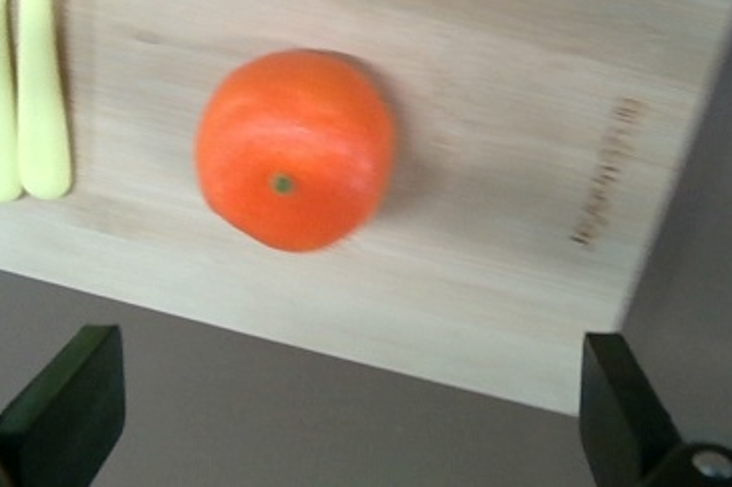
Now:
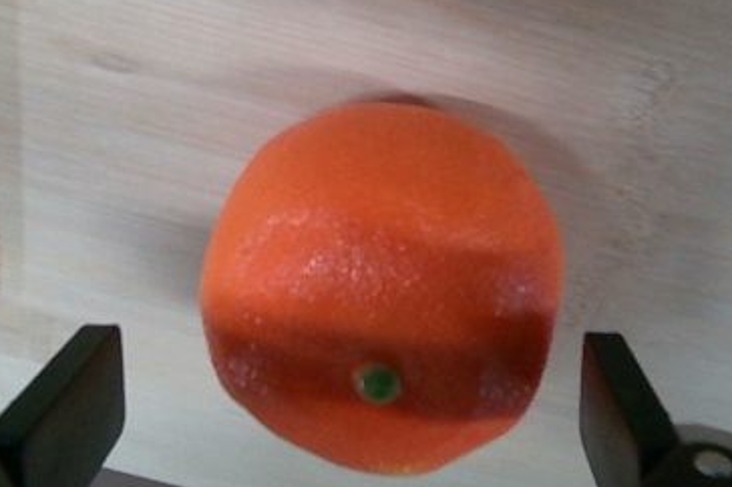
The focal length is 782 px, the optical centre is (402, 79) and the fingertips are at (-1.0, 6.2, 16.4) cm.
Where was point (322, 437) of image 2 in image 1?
[258, 225]
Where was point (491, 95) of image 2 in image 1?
[358, 50]
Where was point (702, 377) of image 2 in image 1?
[503, 227]
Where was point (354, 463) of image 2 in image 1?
[277, 240]
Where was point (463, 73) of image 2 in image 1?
[341, 38]
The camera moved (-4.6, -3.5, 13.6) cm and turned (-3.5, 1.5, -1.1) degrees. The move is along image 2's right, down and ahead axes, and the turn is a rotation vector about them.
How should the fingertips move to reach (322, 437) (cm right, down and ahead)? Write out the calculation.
In image 1: (258, 225)
Lens distortion: small
Without the rotation = (258, 225) rotated by (3.5, -1.5, 1.1) degrees = (236, 174)
Shift in y = 174 - 437 = -263 px
Pixels from centre = 174 - 79 = 95 px
Depth = (focal length · move down - pixels from centre · move ahead) / shift = (782 · (-3.5) - 95 · 13.6) / (-263) = (-2737 - 1292) / (-263) = -4029 / (-263) = 15.3 cm
Right of the camera = (x - centre x) · depth / focal length = (322 - 402) · 15.3 / 782 = -1.6 cm
Down from the camera = (y - centre y) · depth / focal length = (437 - 79) · 15.3 / 782 = 7.0 cm
Offset = (right, down, depth) - fingertips = (-1.6, 7.0, 15.3) - (-1.0, 6.2, 16.4) = (-0.6, 0.8, -1.1) cm
If I closed now, would that point be between the fingertips? yes
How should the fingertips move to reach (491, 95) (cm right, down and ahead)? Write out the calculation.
In image 1: (358, 50)
Lens distortion: small
Without the rotation = (358, 50) rotated by (3.5, -1.5, 1.1) degrees = (338, 1)
Shift in x = 338 - 491 = -153 px
Pixels from centre = 338 - 402 = -64 px
Depth = (focal length · move right - pixels from centre · move ahead) / shift = (782 · (-4.6) - (-64) · 13.6) / (-153) = (-3597.2 - (-870.4)) / (-153) = -2726.8 / (-153) = 17.8 cm
Right of the camera = (x - centre x) · depth / focal length = (491 - 402) · 17.8 / 782 = 2.0 cm
Down from the camera = (y - centre y) · depth / focal length = (95 - 79) · 17.8 / 782 = 0.4 cm
Offset = (right, down, depth) - fingertips = (2.0, 0.4, 17.8) - (-1.0, 6.2, 16.4) = (3.0, -5.8, 1.4) cm
If I closed now, would that point be between the fingertips? no
